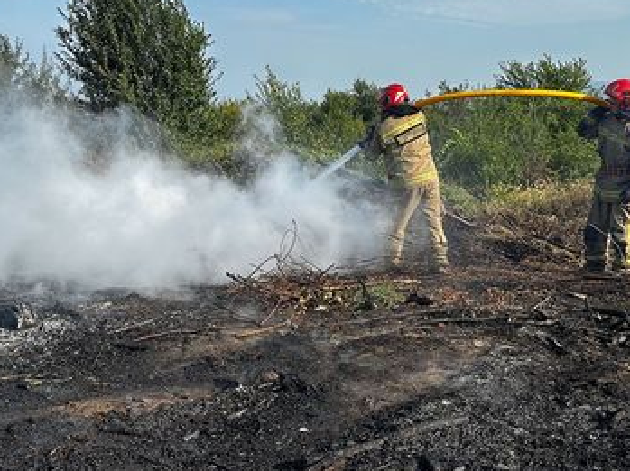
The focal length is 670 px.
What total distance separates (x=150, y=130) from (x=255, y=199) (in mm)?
4491

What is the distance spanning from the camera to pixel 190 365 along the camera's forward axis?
5.14m

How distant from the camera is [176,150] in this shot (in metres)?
12.2

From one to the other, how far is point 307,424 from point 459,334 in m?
2.04

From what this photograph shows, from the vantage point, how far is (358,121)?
54.2ft

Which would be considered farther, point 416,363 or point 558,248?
point 558,248

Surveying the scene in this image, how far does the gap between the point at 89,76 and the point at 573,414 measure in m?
11.0

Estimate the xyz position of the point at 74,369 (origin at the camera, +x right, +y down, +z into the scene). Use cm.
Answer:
(-183, 101, 507)

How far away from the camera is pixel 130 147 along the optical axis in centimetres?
1131

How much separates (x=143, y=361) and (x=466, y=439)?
8.36ft

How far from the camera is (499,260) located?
8597mm

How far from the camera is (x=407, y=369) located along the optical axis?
16.7 ft

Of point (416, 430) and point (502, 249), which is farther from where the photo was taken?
point (502, 249)

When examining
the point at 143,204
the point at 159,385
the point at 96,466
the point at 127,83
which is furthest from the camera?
the point at 127,83

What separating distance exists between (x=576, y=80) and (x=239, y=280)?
13.1 meters

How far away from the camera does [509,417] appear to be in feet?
14.1

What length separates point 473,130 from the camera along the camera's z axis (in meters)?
13.4

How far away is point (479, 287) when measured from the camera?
23.6 ft

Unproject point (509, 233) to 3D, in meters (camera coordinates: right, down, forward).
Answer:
(2.71, -0.03, 9.40)

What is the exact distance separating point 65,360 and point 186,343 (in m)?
0.95

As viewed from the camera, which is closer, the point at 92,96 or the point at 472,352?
the point at 472,352

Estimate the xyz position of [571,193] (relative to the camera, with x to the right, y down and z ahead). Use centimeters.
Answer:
(443, -73, 1169)

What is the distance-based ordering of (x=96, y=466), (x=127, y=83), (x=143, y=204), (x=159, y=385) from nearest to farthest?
(x=96, y=466), (x=159, y=385), (x=143, y=204), (x=127, y=83)
